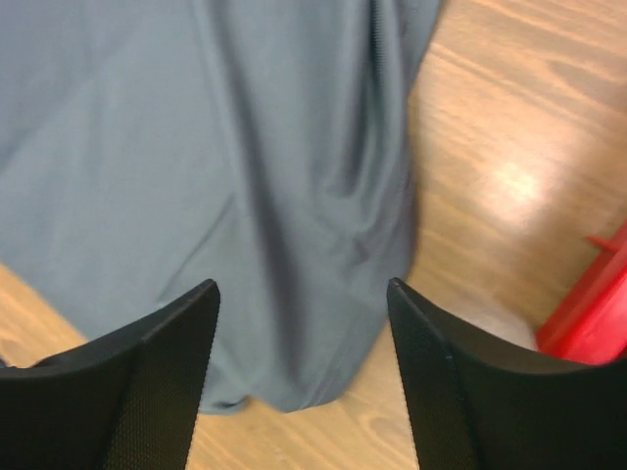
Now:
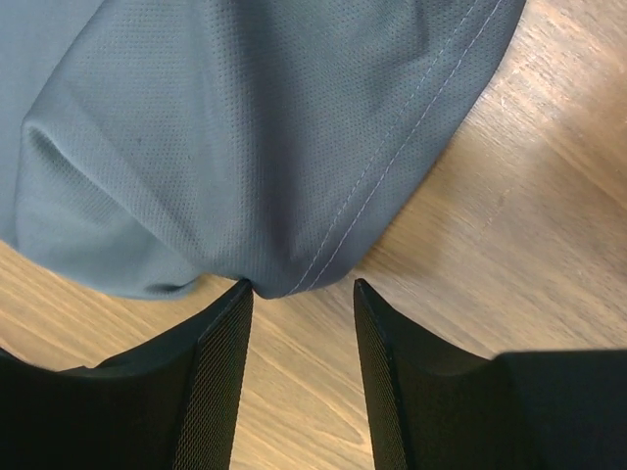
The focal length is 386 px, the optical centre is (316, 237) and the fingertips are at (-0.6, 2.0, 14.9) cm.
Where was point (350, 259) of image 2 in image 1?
[342, 384]
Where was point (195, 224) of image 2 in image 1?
[244, 360]
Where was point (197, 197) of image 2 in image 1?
[243, 342]
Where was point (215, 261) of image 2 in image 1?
[253, 384]
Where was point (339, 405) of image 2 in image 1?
out of view
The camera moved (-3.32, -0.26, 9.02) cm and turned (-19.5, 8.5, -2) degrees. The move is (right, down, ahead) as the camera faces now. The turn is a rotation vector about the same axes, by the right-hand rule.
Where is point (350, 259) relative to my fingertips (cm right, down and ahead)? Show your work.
In image 1: (342, 384)
Lens distortion: small
Without the rotation = (342, 384) rotated by (19.5, -8.5, 2) degrees = (282, 246)
Disparity in x = 282 - 350 = -68 px
Pixels from centre = 282 - 316 = -34 px
Depth = (focal length · move right - pixels from centre · move ahead) / disparity = (386 · (-3.32) - (-34) · 9.02) / (-68) = (-1281.52 - (-306.68)) / (-68) = -974.84 / (-68) = 14.3 cm
Right of the camera = (x - centre x) · depth / focal length = (350 - 316) · 14.3 / 386 = 1.3 cm
Down from the camera = (y - centre y) · depth / focal length = (259 - 237) · 14.3 / 386 = 0.8 cm
From the fingertips = (right, down, depth) - fingertips = (1.3, 0.8, 14.3) - (-0.6, 2.0, 14.9) = (1.9, -1.2, -0.6) cm
Would the fingertips close on that exact spot? maybe
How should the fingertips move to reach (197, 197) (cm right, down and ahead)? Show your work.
In image 1: (243, 342)
Lens distortion: small, but the shift is too small to rely on once the turn is undone
Estimated depth ≈ 13.1 cm
Right of the camera = (x - centre x) · depth / focal length = (197 - 316) · 13.1 / 386 = -4.0 cm
Down from the camera = (y - centre y) · depth / focal length = (197 - 237) · 13.1 / 386 = -1.4 cm
From the fingertips = (right, down, depth) - fingertips = (-4.0, -1.4, 13.1) - (-0.6, 2.0, 14.9) = (-3.4, -3.4, -1.8) cm
Would the fingertips close on that exact spot? no
